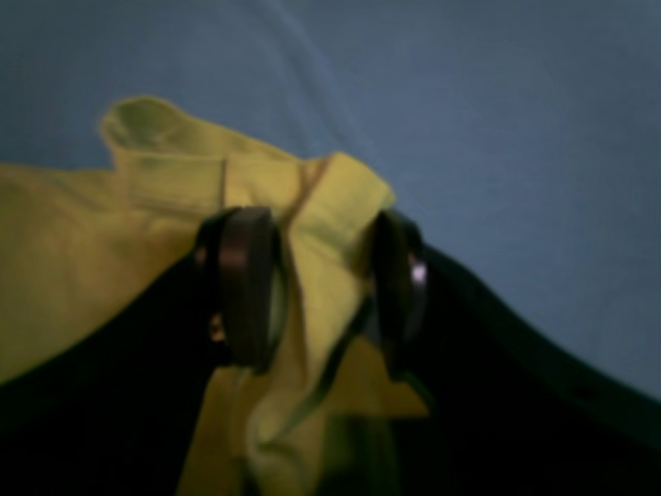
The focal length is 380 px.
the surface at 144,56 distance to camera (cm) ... 14.8
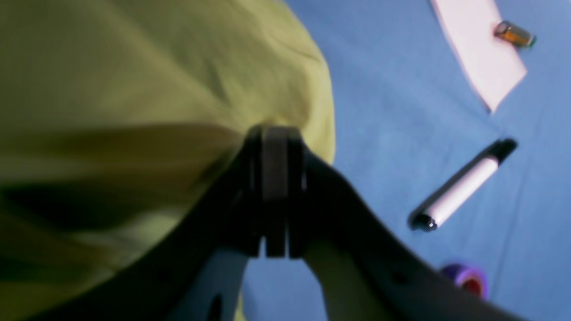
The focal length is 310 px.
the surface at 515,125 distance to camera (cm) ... 34.4
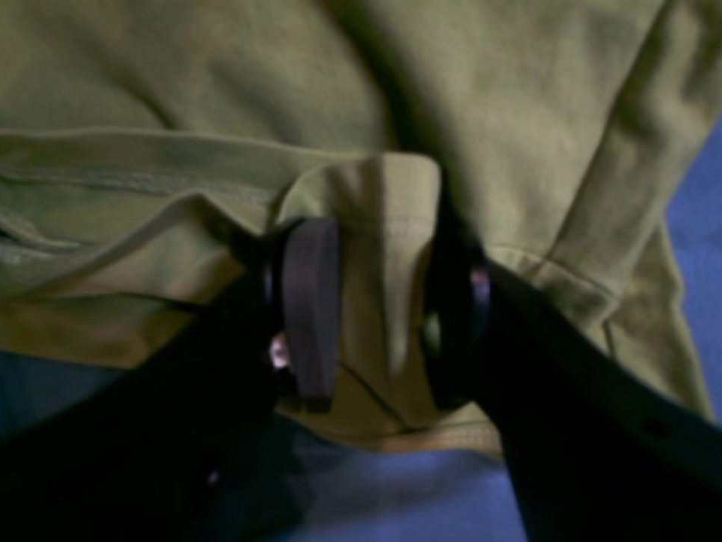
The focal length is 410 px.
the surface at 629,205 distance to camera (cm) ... 10.0
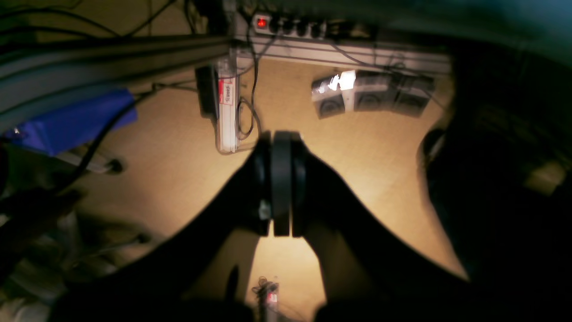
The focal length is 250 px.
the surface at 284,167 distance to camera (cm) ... 8.8
